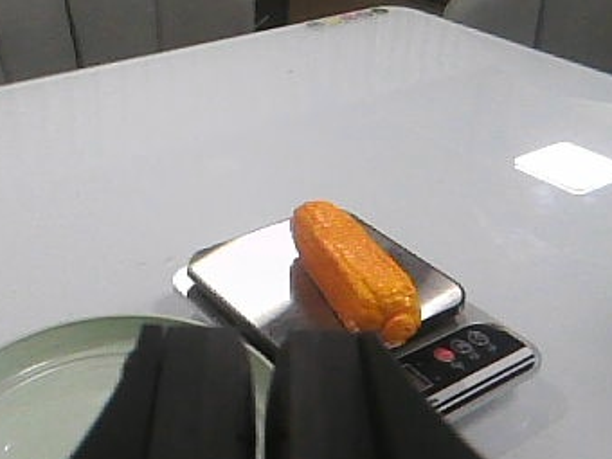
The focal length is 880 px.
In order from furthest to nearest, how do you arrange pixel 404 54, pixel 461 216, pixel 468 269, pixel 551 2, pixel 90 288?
pixel 551 2, pixel 404 54, pixel 461 216, pixel 468 269, pixel 90 288

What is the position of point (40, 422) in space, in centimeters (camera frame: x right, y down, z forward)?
(-14.5, 10.5, 48.2)

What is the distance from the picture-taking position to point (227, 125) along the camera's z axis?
2.789 ft

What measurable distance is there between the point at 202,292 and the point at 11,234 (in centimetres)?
19.6

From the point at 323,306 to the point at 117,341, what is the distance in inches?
4.95

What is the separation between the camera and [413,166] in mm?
785

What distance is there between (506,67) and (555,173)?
26.6 centimetres

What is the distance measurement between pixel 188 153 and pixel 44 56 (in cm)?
52.8

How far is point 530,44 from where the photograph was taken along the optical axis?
1.233m

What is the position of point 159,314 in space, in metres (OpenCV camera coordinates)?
(-0.096, 0.056, 0.579)

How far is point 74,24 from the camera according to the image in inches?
49.07

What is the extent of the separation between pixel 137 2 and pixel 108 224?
670 mm

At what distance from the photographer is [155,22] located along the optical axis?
1.275m

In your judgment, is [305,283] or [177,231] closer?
[305,283]

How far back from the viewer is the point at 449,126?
0.865 meters

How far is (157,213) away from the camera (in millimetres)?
699

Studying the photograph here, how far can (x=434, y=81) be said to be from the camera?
96.7cm

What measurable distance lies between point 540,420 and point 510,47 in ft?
2.134

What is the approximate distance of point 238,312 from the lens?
527 mm

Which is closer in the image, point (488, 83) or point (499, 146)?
point (499, 146)

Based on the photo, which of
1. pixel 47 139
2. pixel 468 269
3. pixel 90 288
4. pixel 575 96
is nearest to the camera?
pixel 90 288

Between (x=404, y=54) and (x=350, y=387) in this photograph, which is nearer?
(x=350, y=387)

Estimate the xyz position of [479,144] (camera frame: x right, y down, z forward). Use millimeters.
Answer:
(162, -79, 831)
